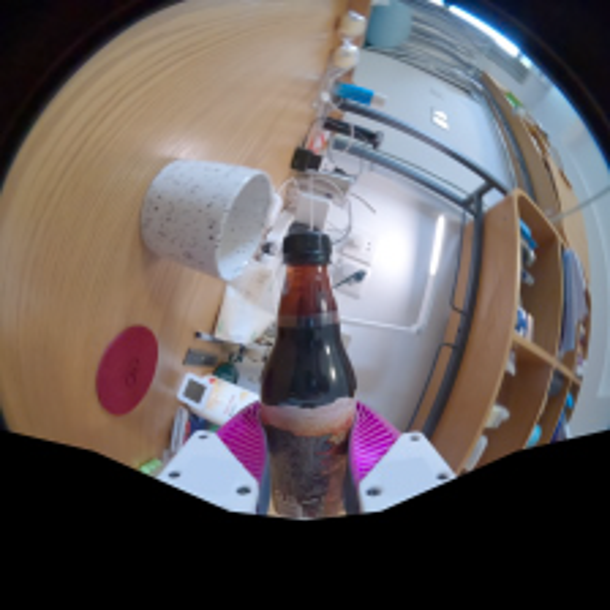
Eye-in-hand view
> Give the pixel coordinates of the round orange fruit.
not found
